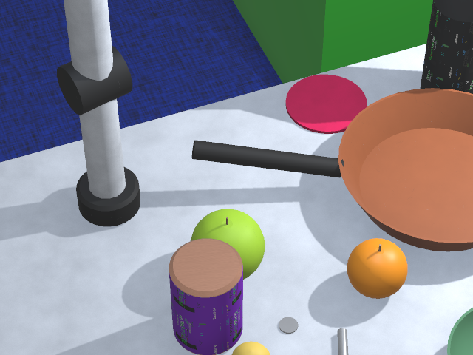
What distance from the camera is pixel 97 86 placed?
1.252m

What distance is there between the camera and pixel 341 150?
1421mm

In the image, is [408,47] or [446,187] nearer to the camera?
[446,187]

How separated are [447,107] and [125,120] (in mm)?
1387

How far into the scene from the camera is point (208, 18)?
301.6 centimetres

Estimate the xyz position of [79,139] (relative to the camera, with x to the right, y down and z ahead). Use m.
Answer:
(-0.349, -0.085, 2.745)

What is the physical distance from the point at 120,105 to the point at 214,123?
132.8 centimetres

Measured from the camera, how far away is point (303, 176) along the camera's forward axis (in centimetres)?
145.5

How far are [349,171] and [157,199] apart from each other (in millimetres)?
225

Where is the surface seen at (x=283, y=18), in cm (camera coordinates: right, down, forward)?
(10.3, -35.1, 272.2)

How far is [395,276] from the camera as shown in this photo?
129.9 cm

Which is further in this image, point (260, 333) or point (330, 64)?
point (330, 64)

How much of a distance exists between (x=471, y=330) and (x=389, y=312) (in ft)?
0.295

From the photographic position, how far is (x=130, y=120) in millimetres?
2785

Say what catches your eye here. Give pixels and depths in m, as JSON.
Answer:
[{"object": "coin", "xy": [288, 325], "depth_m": 1.311}]

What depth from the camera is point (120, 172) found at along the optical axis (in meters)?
1.369

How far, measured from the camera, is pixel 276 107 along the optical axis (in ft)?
5.026
